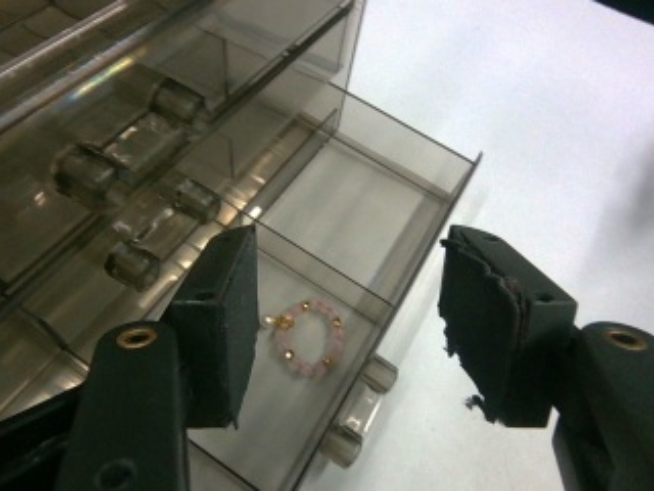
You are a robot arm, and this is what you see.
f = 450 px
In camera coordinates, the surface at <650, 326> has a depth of 18.8 centimeters.
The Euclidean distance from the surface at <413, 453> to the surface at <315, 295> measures 6.4 centimeters.
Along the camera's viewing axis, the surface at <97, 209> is 8.2 centimeters out.
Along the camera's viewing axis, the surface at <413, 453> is 14.7 centimeters out.
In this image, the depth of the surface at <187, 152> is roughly 11.6 centimeters.
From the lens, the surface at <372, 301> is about 16.8 centimeters away.
